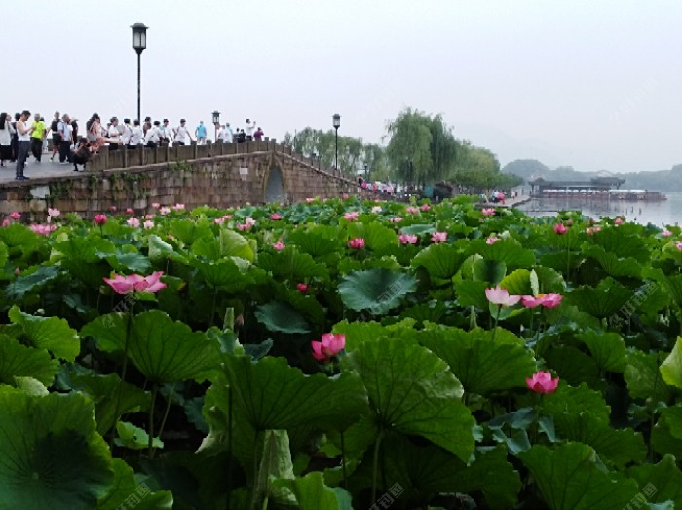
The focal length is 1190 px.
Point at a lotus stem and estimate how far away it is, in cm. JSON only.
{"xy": [152, 421], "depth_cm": 448.8}
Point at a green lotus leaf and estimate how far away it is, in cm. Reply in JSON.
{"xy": [156, 345], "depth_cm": 441.7}
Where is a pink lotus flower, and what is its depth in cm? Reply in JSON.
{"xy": [135, 283], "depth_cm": 444.7}
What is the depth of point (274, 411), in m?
4.259
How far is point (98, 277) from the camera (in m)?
5.233
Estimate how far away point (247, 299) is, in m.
5.218
